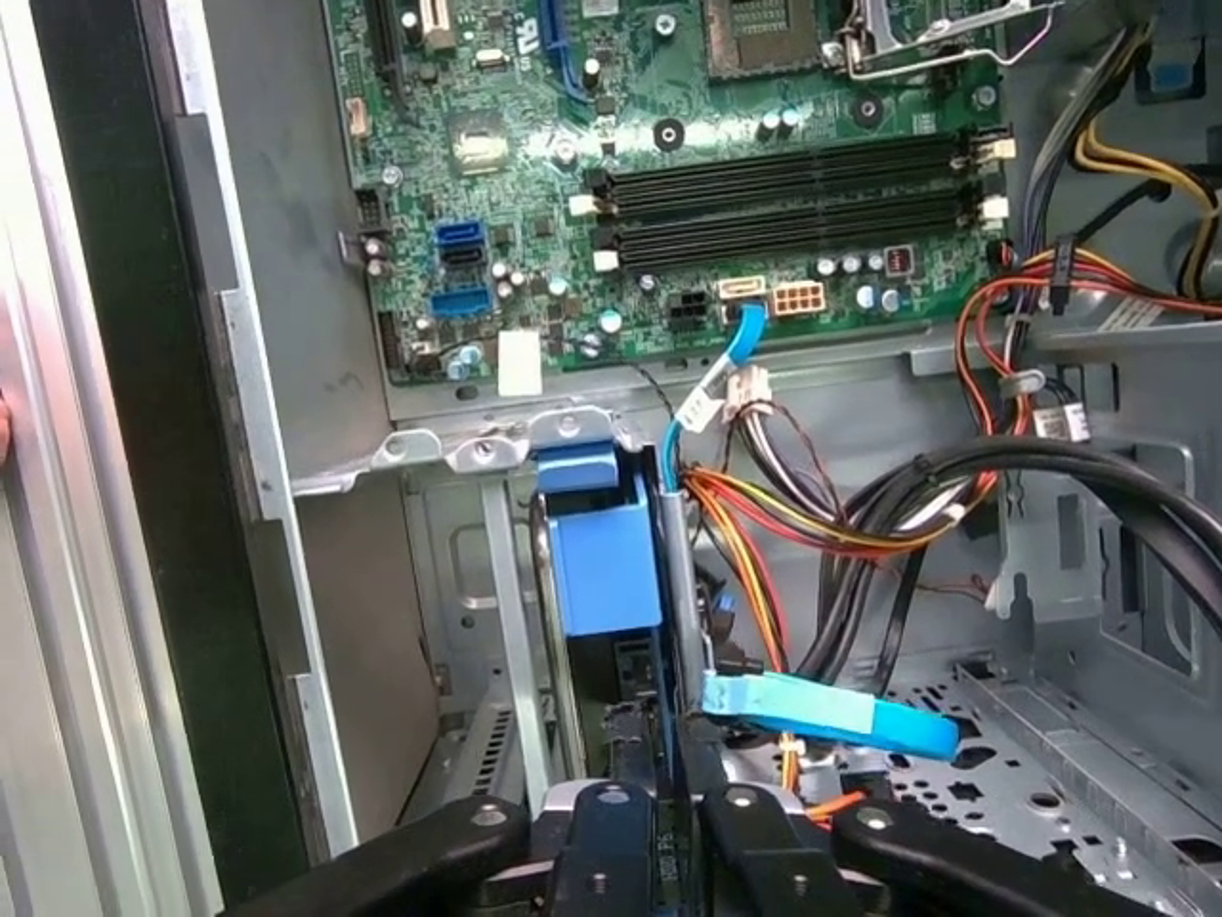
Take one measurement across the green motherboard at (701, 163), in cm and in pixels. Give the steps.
Physical size ≈ 23.5 cm
Opposite edges: (358, 193), (995, 138)
Size in pixels = √((995 - 358)² + (193 - 138)²) = 639 px
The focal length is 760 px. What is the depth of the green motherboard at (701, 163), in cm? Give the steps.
Depth = focal length · physical size / size in pixels = 760 · 23.5 / 639 = 27.9 cm
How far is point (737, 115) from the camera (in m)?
0.284
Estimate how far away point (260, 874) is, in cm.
15.0
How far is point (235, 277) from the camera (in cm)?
14.3
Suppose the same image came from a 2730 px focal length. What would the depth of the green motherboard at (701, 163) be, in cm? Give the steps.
Depth = focal length · physical size / size in pixels = 2730 · 23.5 / 639 = 100.4 cm
